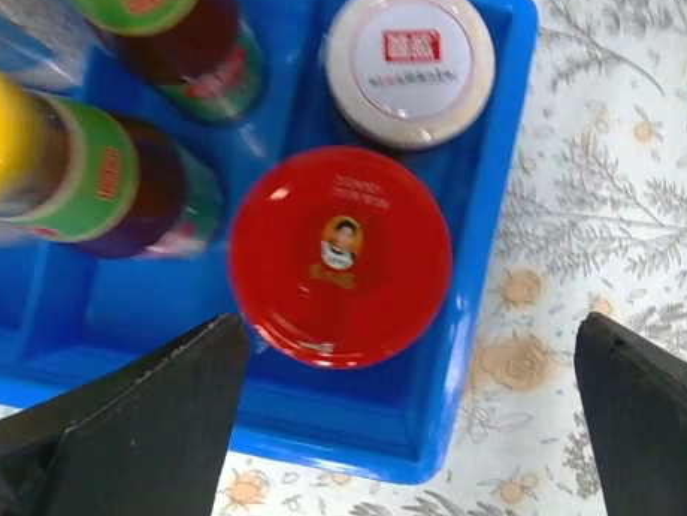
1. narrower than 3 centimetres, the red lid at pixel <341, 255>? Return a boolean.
false
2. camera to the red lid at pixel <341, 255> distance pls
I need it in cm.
About 19.0 centimetres from the camera.
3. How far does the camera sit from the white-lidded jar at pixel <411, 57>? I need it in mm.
About 233 millimetres.
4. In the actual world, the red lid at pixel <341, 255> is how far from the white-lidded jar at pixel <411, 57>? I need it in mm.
Roughly 85 millimetres.
